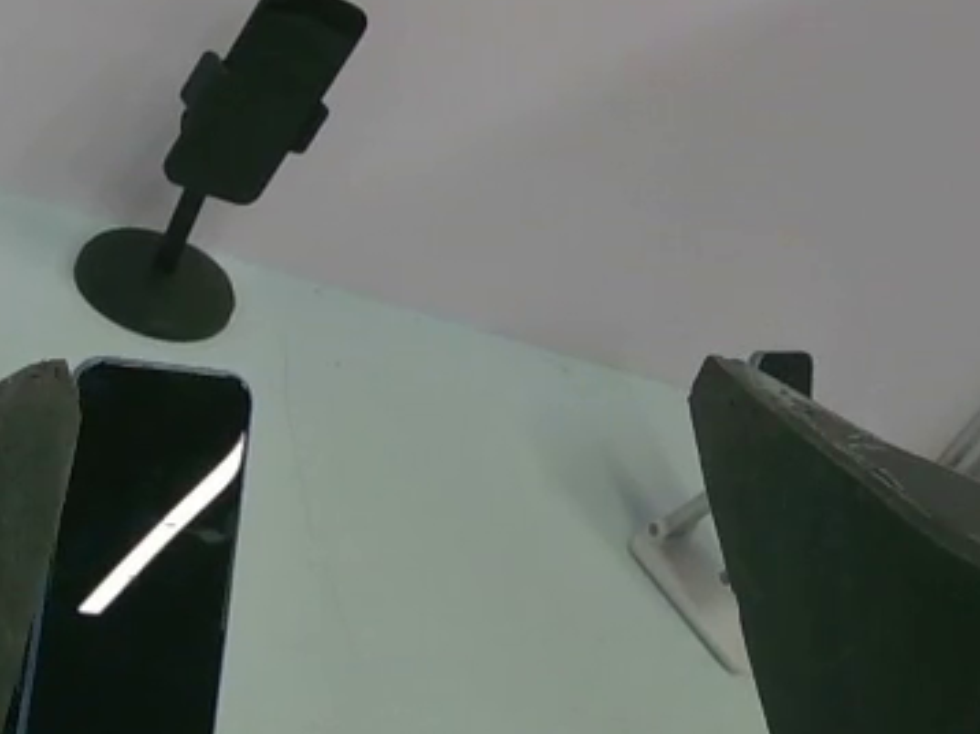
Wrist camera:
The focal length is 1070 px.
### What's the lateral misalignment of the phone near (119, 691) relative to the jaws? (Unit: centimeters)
Left 9.6 cm

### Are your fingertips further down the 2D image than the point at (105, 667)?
No

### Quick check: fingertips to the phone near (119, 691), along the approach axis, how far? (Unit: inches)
About 1.4 in

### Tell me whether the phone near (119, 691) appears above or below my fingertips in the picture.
Below

